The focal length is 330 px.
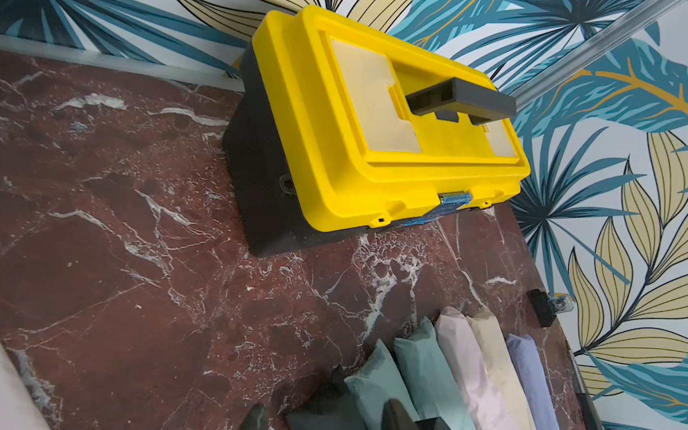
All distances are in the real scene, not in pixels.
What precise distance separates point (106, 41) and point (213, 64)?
115 mm

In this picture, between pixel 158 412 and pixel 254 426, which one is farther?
pixel 158 412

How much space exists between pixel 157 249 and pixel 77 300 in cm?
6.9

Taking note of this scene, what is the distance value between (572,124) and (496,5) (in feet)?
1.297

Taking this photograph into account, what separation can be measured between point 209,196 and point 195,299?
0.104 metres

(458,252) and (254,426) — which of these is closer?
(254,426)

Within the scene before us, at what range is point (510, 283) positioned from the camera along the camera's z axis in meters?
0.697

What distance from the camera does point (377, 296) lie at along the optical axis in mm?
444

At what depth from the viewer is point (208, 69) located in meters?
0.417

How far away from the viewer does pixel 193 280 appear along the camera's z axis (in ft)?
0.991

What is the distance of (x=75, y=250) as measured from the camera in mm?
253

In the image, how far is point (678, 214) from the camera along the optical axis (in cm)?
66.5

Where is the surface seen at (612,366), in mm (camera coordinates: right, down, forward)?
(593, 317, 753)

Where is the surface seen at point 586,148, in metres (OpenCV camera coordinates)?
(0.535, -0.136, 0.767)

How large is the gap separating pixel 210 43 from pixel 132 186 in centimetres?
19.1

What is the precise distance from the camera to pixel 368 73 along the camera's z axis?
28.3cm

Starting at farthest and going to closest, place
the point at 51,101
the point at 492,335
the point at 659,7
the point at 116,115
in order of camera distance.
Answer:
the point at 659,7 > the point at 492,335 > the point at 116,115 > the point at 51,101

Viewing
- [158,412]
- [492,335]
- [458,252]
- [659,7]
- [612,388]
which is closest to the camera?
[158,412]

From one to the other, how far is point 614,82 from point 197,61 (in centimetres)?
81.6

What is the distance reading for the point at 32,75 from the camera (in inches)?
11.01

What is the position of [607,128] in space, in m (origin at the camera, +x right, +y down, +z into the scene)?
(0.557, -0.170, 0.738)

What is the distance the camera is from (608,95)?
2.418 feet

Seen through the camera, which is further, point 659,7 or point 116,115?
point 659,7
